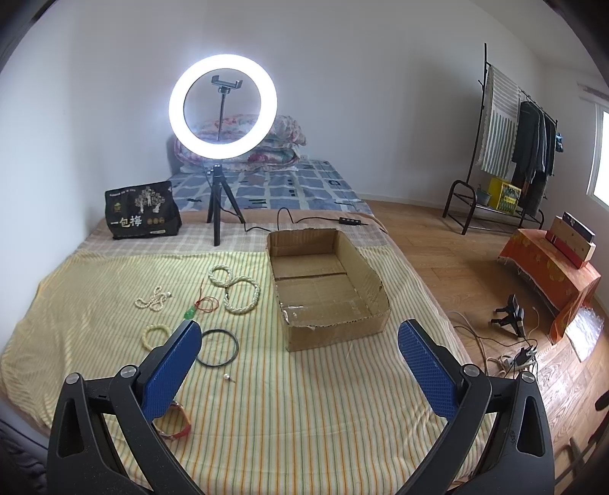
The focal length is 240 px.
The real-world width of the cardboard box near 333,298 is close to 7.4in.
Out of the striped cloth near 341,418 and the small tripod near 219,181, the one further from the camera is the small tripod.
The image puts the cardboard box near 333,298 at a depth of 16.7in.
